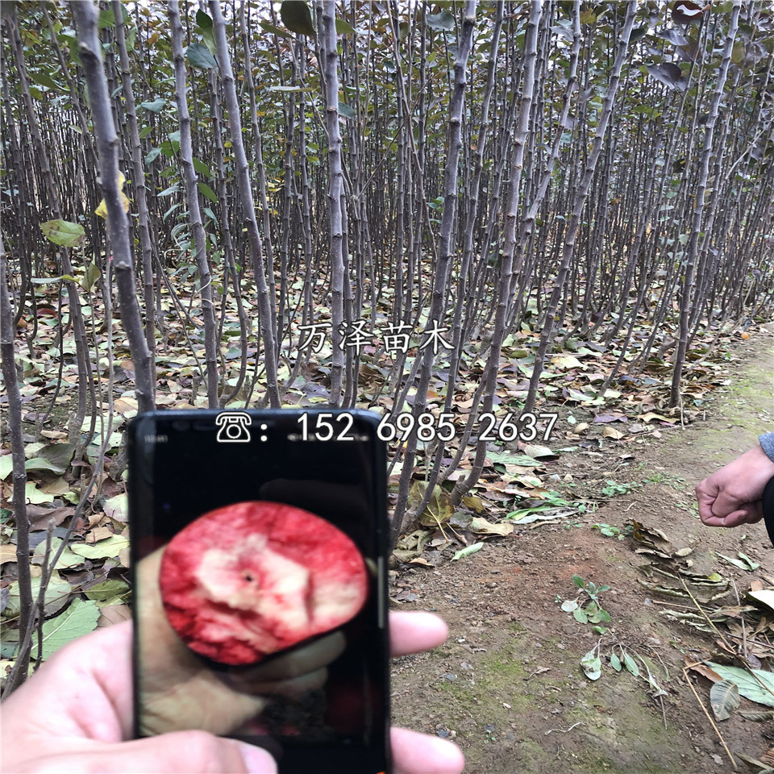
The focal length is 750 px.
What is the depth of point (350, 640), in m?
0.54
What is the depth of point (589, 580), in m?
0.99
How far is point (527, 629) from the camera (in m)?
0.92
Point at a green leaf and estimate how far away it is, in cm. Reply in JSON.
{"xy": [66, 627], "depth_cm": 81.4}
